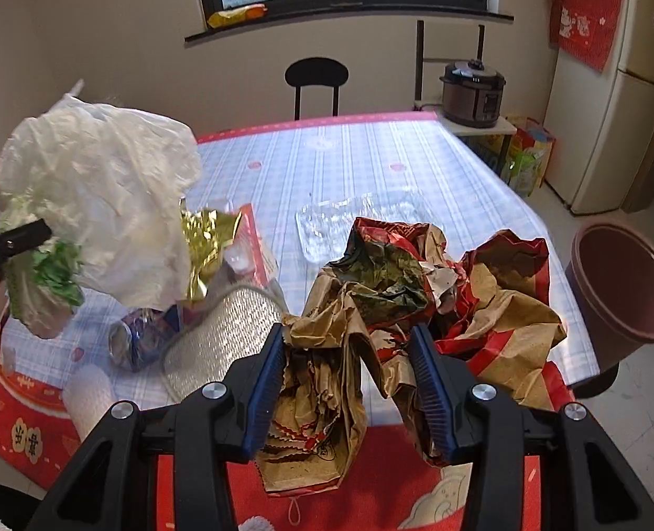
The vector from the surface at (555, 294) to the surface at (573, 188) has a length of 149.8 cm.
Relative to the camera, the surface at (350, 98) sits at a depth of 138.8 cm.
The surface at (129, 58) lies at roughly 102.4 cm from the camera.
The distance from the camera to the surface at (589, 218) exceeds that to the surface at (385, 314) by 120.8 cm.
